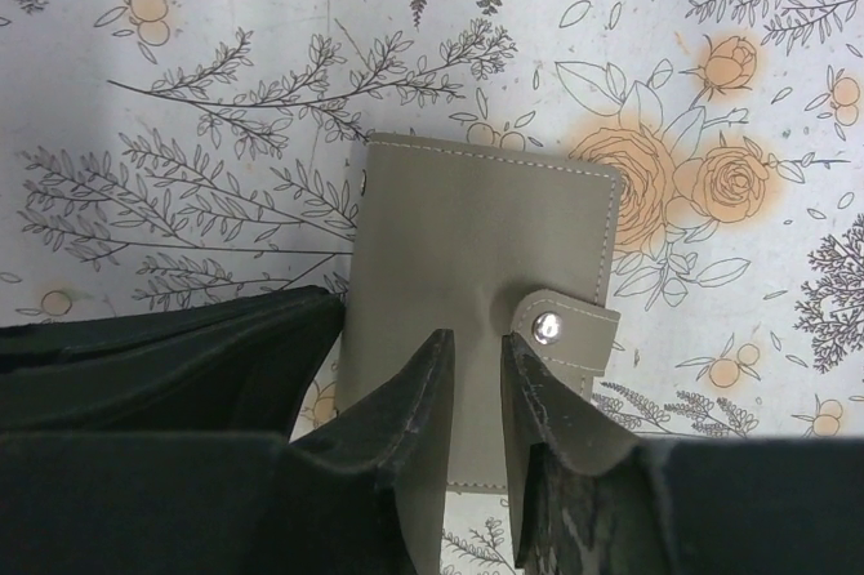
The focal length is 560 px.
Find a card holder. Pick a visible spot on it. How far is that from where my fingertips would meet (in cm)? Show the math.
Where the fingertips would meet: pixel (476, 345), depth ≈ 14.9 cm
Card holder: pixel (484, 245), depth ≈ 16.5 cm
Forward = object depth - fingertip depth = 16.5 - 14.9 = 1.6 cm
Right of the fingertips ≈ 0.2 cm
Down from the fingertips ≈ -2.8 cm
Straight-line distance = √(forward² + right² + down²) = √(1.6² + 0.2² + (-2.8)²) = 3.2 cm
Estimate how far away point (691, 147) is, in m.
0.188
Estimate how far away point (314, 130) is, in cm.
17.2
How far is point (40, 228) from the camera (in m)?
0.165
